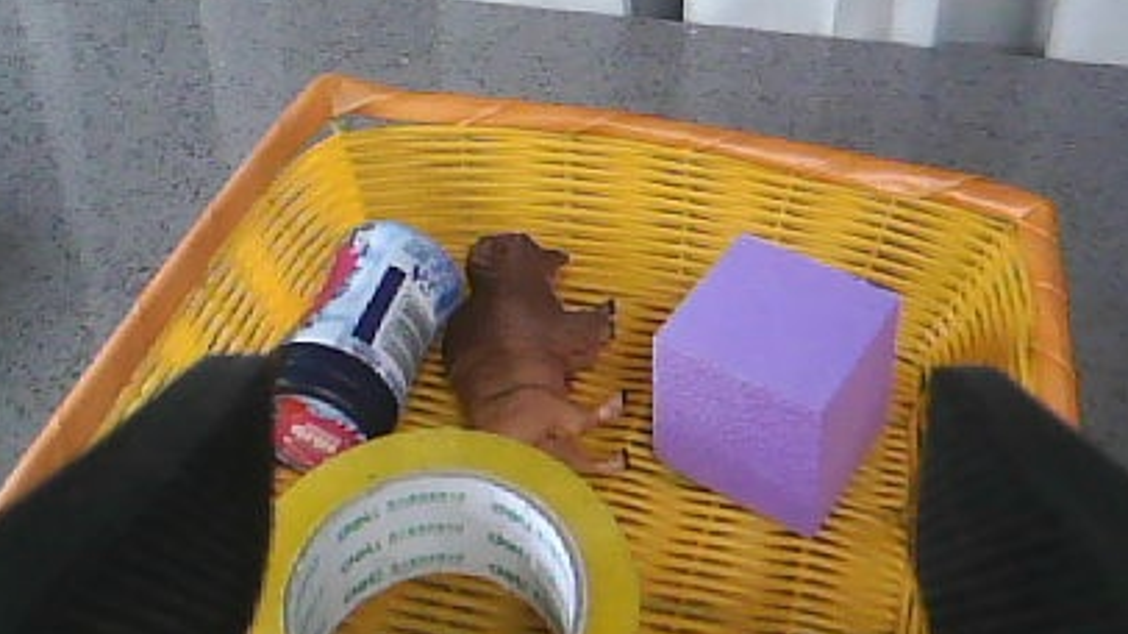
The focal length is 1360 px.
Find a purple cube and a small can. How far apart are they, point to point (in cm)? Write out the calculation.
Purple cube: at (770, 360), depth ≈ 42.8 cm
Small can: at (390, 296), depth ≈ 46.5 cm
Difference across the image ≈ 12.6 cm
Depth difference = 46.5 - 42.8 = 3.7 cm
Total distance = √(difference across the image² + depth difference²) = √(12.6² + 3.7²) = 13.1 cm
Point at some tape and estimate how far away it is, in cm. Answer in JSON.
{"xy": [445, 499], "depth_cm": 41.1}
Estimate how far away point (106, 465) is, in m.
0.09
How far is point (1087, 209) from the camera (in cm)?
59.5
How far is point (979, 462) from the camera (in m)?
0.10
